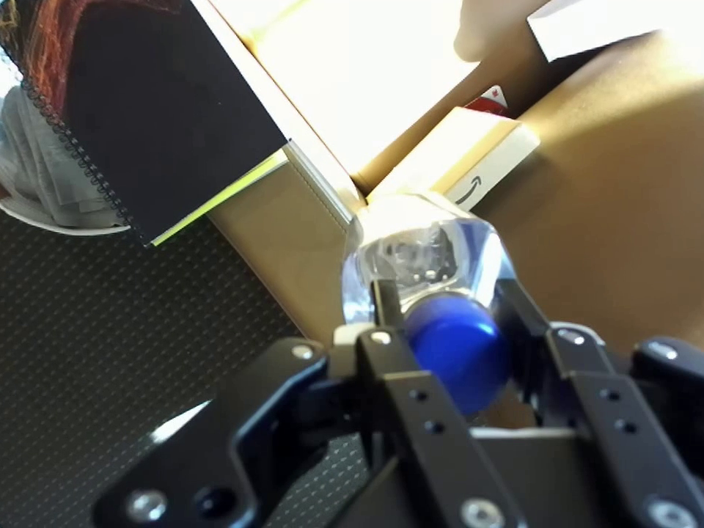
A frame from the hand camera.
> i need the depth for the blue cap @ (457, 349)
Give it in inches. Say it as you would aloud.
six inches
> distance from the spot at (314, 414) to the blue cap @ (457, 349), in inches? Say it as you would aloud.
two inches
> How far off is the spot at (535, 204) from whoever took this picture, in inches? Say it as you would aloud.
eighteen inches
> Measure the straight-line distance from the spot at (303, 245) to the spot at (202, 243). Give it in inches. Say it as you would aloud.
twenty-eight inches
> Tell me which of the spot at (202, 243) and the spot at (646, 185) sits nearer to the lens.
the spot at (646, 185)
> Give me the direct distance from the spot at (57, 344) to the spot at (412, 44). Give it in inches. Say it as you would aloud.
forty inches
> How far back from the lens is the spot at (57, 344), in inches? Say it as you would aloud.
forty-seven inches
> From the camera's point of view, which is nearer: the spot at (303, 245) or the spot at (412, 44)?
the spot at (303, 245)
